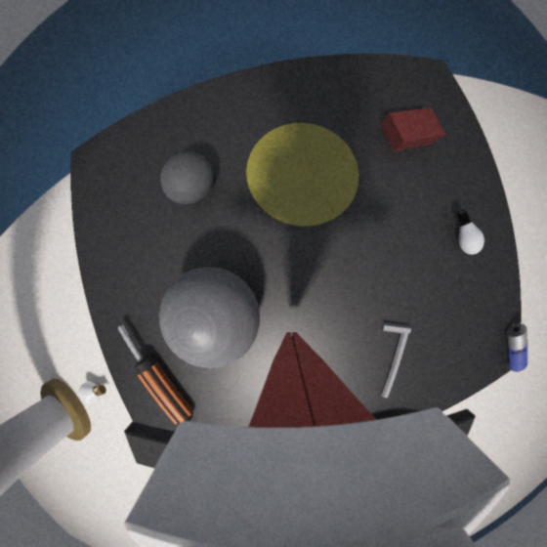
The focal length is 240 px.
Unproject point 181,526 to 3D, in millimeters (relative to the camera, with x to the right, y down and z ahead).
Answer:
(-13, 35, 19)

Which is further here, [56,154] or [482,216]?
[56,154]

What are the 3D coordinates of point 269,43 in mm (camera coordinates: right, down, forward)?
(-22, -1128, 815)

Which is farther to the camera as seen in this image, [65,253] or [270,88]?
[65,253]

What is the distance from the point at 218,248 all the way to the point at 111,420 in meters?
0.243

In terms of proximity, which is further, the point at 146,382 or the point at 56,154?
the point at 56,154

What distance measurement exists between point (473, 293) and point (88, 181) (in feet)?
1.310

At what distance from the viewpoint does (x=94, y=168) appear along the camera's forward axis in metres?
0.188

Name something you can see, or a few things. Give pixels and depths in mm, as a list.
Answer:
- block (411, 128): 149 mm
- coaster (302, 174): 175 mm
- screwdriver (158, 383): 178 mm
- bulb (469, 233): 155 mm
- hex key (399, 352): 178 mm
- ball (209, 317): 124 mm

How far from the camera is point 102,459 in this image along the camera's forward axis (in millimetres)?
214

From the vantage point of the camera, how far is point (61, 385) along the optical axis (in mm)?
199

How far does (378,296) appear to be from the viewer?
0.596 feet

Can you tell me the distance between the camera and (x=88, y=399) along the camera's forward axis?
18.0cm

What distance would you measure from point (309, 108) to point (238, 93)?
0.216ft

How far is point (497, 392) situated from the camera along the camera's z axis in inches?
7.07

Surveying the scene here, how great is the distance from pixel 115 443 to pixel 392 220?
1.291ft

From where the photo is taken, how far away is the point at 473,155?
0.549 ft

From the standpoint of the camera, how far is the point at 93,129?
2.906ft
